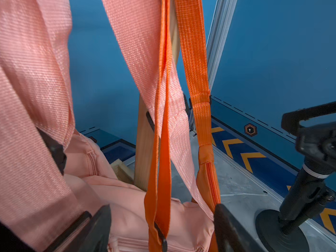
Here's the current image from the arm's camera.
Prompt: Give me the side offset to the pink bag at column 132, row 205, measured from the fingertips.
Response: left: 5.7 centimetres

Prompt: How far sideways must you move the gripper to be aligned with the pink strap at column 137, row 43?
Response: left: 1.7 centimetres

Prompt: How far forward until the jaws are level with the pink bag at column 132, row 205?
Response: 13.5 centimetres

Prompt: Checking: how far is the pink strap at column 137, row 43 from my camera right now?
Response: 10.4 centimetres

